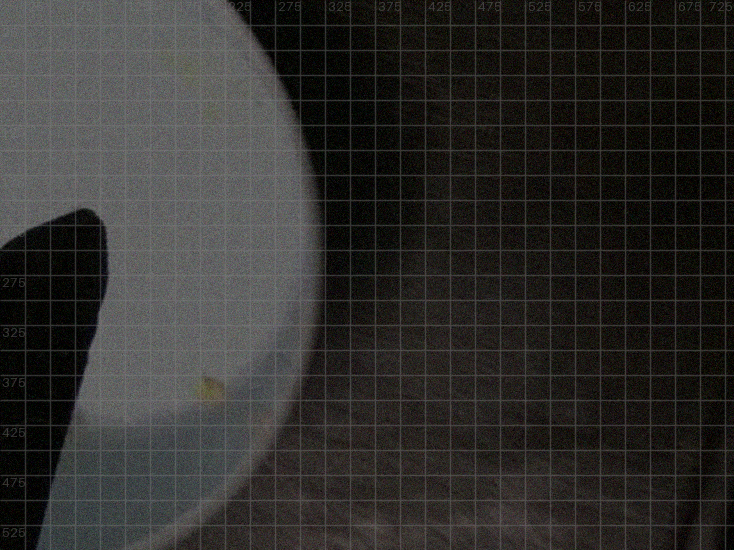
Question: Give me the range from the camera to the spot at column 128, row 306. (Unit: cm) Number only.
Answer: 24.2

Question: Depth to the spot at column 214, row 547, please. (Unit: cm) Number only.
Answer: 24.7

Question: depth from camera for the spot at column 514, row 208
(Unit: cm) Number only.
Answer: 22.6

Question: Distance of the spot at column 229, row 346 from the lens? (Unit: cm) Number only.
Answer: 23.9

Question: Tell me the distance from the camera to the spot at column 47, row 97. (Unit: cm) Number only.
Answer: 23.8

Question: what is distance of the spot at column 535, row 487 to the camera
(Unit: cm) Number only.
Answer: 23.1

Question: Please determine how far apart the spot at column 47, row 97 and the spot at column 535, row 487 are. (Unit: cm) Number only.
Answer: 13.2

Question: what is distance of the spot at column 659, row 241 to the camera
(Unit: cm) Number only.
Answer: 22.1

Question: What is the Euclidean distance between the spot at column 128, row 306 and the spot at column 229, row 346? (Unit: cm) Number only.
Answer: 2.4

